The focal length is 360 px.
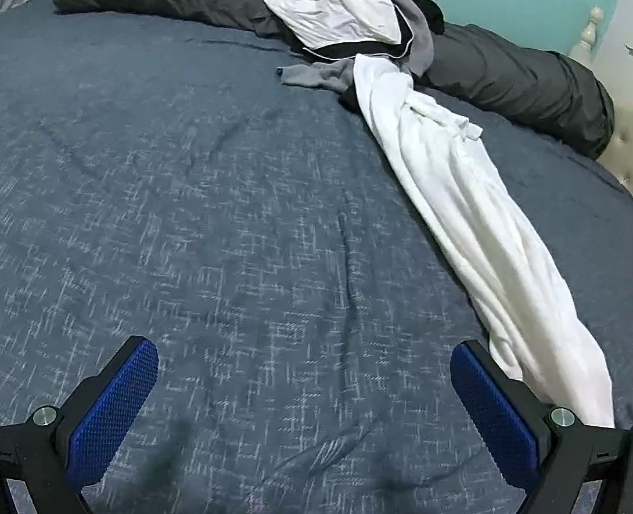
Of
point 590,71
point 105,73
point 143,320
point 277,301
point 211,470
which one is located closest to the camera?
point 211,470

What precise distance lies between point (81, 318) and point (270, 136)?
0.955 feet

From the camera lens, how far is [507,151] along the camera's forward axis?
689 millimetres

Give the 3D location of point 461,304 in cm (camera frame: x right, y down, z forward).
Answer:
(12.7, 4.3, 29.6)

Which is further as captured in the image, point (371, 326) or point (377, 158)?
point (377, 158)

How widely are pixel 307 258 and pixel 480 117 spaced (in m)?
0.785

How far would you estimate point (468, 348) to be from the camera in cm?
10.3

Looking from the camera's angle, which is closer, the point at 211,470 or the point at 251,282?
the point at 211,470

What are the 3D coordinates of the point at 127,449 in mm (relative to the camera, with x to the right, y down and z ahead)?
(-92, 97, 141)

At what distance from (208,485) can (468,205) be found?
0.306m

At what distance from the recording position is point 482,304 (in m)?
0.287

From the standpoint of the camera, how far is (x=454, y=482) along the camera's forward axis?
18.2cm

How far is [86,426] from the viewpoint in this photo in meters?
0.062

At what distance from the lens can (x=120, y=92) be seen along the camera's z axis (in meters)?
0.370

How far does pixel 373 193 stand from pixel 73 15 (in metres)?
0.874

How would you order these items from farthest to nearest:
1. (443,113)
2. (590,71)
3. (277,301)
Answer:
(590,71), (443,113), (277,301)

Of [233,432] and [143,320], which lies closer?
[233,432]

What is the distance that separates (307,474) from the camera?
16.5 cm

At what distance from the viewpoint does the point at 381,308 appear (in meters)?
0.263

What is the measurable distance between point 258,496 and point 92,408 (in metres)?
0.117

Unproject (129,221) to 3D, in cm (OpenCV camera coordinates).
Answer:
(-13.6, -2.4, 23.8)

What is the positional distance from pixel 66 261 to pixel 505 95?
104.9 cm

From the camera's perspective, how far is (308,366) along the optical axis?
0.213 meters
